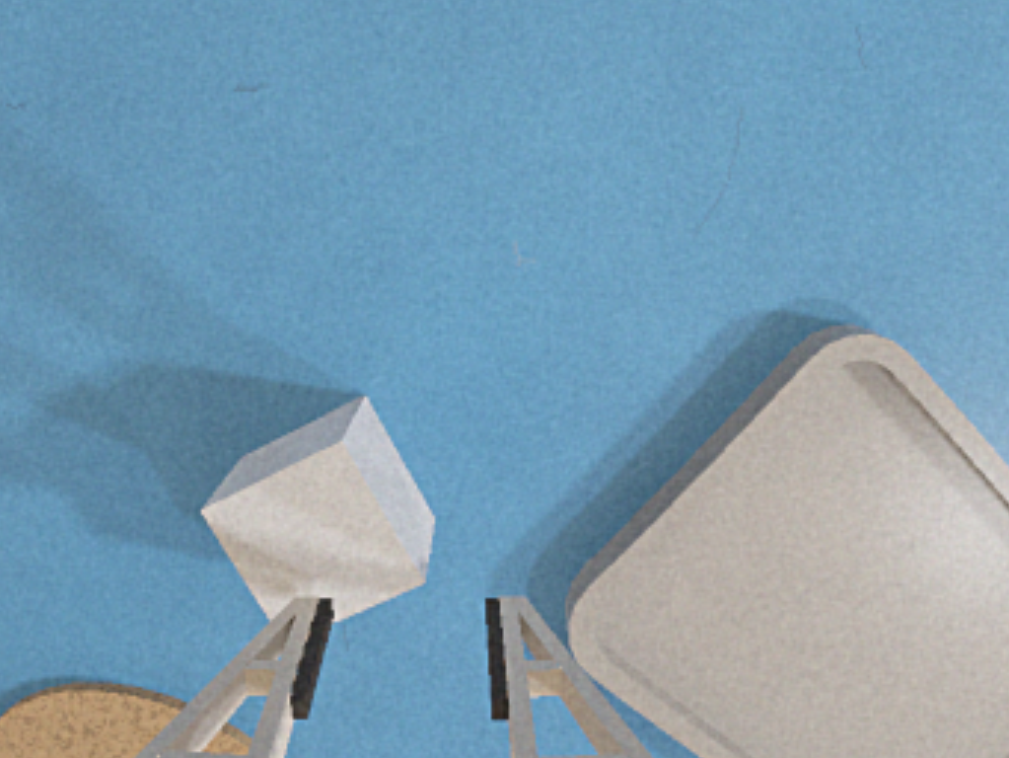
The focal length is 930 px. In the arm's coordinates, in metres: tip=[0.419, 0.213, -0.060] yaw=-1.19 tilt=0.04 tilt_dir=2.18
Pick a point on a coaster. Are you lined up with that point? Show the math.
Coaster: pixel (87, 747)
Where the gripper would land: (422, 531)
Error right in the picture ≈ -0.085 m
Error up in the picture ≈ -0.061 m
Picture right, in the arm's axes = (cos(yaw), sin(yaw)) = (cos(-1.19), sin(-1.19)) = (0.372, -0.928)
Picture up, in the arm's axes = (-sin(yaw), cos(yaw)) = (0.928, 0.372)
Move = error right * picture right + error up * picture up = -0.085 * (0.372, -0.928) + (-0.061) * (0.928, 0.372) = (-0.088, 0.056) m
Goal = tip + move = (0.419, 0.213) + (-0.088, 0.056) = (0.331, 0.269) m
Distance to move = sqrt((-0.088)^2 + 0.056^2) = 0.104 m
Lined up (within 0.02 m)? 0.104 >= 0.02, so no
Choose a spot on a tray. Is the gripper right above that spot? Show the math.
Tray: pixel (859, 614)
Where the gripper would land: (422, 531)
Error right in the picture ≈ 0.097 m
Error up in the picture ≈ -0.022 m
Picture right, in the arm's axes = (cos(yaw), sin(yaw)) = (cos(-1.19), sin(-1.19)) = (0.372, -0.928)
Picture up, in the arm's axes = (-sin(yaw), cos(yaw)) = (0.928, 0.372)
Move = error right * picture right + error up * picture up = 0.097 * (0.372, -0.928) + (-0.022) * (0.928, 0.372) = (0.016, -0.098) m
Goal = tip + move = (0.419, 0.213) + (0.016, -0.098) = (0.435, 0.115) m
Distance to move = sqrt(0.016^2 + (-0.098)^2) = 0.099 m
Lined up (within 0.02 m)? 0.099 >= 0.02, so no
